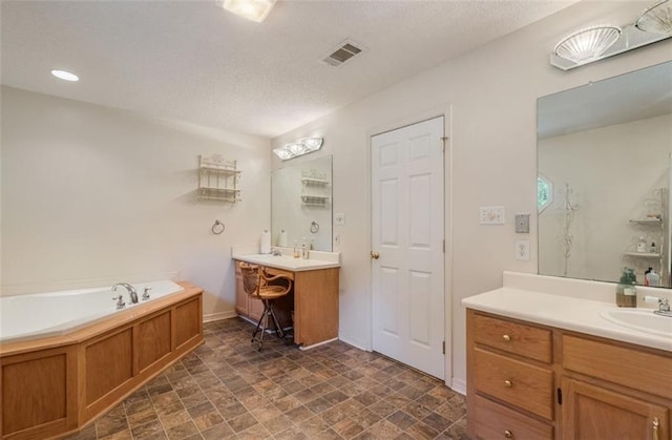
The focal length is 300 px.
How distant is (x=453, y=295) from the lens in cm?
232

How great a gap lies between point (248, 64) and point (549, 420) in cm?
290

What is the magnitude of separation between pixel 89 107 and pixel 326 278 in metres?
3.11

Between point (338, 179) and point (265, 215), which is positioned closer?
point (338, 179)

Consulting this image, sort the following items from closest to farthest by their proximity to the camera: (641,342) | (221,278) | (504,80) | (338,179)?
(641,342)
(504,80)
(338,179)
(221,278)

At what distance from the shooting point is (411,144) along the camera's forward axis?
2.64 metres

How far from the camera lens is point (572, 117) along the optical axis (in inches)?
69.4

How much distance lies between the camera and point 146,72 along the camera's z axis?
8.40ft

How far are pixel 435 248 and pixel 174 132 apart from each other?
11.0ft

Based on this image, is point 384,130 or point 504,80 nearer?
point 504,80

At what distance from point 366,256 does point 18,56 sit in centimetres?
324

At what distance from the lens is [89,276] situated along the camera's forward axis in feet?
10.5

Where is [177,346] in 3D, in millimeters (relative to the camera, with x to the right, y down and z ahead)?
(-1463, 1167, 2820)

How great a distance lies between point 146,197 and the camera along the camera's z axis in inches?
141

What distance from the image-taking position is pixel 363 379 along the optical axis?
2439 millimetres

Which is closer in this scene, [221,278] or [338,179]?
[338,179]

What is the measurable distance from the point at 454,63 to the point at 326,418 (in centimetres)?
267

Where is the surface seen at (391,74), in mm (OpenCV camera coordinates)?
(469, -1242, 2592)

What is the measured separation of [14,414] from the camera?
5.60ft

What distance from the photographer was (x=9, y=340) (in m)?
1.76

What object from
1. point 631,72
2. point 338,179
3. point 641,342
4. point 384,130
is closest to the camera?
point 641,342

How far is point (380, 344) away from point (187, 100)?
10.3 feet

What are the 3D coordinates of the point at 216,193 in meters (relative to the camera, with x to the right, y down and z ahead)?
(-1.61, -0.35, 4.11)
